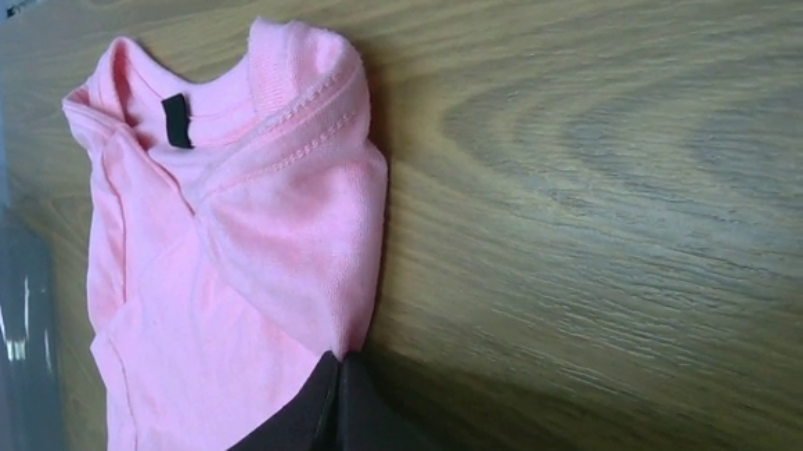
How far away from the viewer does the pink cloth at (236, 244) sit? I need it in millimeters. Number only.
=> 159
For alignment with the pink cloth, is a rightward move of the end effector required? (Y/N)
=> N
